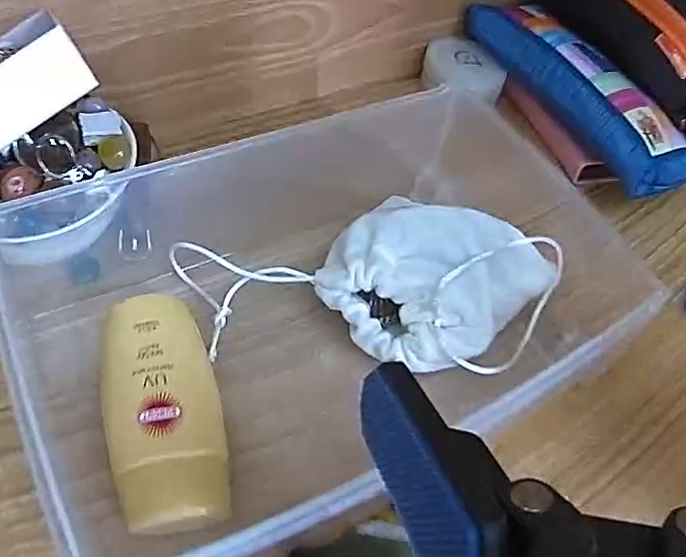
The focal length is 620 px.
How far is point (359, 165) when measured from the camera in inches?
12.66

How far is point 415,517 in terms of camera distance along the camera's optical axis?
92 mm

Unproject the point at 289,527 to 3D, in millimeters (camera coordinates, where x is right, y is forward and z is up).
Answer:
(-12, 168, -72)

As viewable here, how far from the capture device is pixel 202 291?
0.301m

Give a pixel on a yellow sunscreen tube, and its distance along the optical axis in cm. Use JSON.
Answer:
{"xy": [163, 415], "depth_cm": 22.8}

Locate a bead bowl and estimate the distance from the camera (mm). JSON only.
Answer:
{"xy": [23, 156], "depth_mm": 246}

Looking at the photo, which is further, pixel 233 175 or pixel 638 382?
pixel 638 382

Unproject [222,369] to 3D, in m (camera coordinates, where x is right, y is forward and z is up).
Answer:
(-0.054, 0.278, -0.042)

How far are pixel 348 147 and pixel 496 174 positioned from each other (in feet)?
0.272

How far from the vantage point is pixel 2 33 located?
26.2cm

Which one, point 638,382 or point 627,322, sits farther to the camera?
point 638,382

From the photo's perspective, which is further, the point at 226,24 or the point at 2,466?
the point at 226,24

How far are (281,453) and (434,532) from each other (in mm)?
183

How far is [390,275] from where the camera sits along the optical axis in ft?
0.906

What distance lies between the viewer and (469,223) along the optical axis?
0.283 meters

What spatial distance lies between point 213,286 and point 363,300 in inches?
3.10

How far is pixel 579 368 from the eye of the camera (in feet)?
0.738

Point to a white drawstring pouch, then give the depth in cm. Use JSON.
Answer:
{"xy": [432, 276], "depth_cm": 28.0}

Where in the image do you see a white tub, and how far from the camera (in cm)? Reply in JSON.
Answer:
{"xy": [462, 61], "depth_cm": 43.8}

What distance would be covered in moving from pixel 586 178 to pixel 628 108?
0.061m

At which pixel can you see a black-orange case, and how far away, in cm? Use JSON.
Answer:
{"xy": [632, 26], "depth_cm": 37.8}

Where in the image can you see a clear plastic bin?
(273, 166)

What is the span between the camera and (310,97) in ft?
1.383
